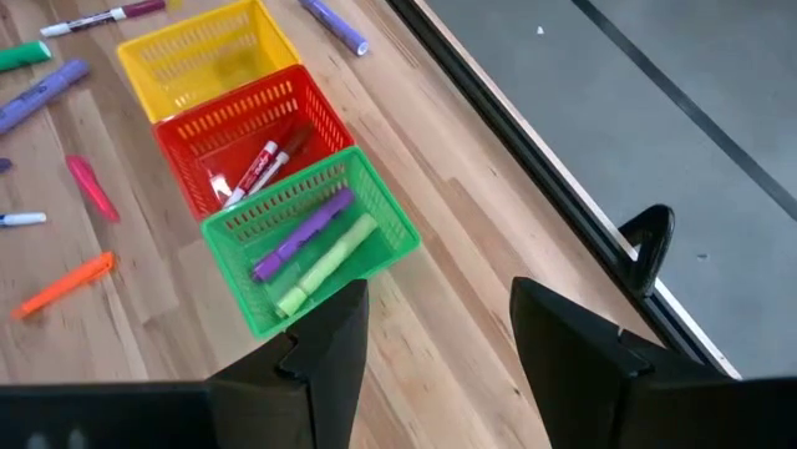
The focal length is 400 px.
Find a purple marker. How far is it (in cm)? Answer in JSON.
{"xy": [269, 263], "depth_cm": 36.2}
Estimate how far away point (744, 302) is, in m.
1.296
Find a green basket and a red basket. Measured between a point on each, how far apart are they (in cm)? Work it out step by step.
Green basket: at (244, 231), depth ~ 36.6 cm
Red basket: at (214, 137), depth ~ 40.6 cm
Difference in the image plane ~ 10.5 cm
Depth difference = 40.6 - 36.6 = 4.0 cm
Distance = sqrt(difference in the image plane**2 + depth difference**2) = sqrt(10.5**2 + 4.0**2) = 11.2 cm
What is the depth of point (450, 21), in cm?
169.4
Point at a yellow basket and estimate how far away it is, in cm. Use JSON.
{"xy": [226, 48], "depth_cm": 45.4}
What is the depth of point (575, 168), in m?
1.450
